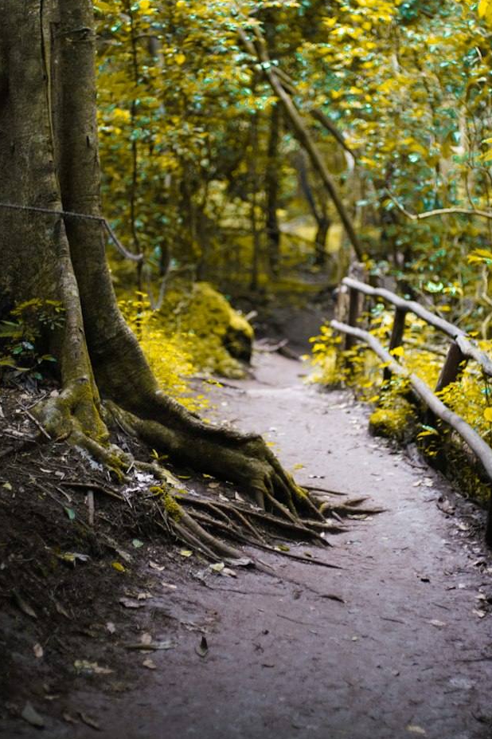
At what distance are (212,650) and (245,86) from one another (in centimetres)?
905

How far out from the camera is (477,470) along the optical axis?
6.26m

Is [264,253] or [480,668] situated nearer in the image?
[480,668]

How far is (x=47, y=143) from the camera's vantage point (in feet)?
17.3

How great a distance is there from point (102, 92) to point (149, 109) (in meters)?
0.89

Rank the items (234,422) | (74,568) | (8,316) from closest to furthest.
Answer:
(74,568) → (8,316) → (234,422)

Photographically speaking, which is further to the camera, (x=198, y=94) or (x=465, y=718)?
(x=198, y=94)

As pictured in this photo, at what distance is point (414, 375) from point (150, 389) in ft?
9.46

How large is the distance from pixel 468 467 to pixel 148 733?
387cm

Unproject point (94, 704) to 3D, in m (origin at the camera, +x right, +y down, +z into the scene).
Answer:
(-0.53, 1.16, 3.37)

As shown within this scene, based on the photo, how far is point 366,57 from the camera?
11.6 metres

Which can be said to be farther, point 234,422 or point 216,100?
point 216,100

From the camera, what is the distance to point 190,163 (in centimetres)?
1335

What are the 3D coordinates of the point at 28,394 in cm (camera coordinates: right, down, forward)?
(-114, 13, 499)

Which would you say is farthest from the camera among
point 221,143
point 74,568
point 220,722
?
point 221,143

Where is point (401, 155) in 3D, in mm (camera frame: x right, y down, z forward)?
(2094, -2883, 12475)

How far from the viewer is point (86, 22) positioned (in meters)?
5.65

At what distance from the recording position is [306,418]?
959cm

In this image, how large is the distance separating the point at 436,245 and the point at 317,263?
8661mm

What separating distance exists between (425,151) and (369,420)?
376 centimetres

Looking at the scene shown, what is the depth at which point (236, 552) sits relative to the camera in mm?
5005

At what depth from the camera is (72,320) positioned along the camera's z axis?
5.21 metres

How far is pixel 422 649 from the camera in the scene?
4.34 meters
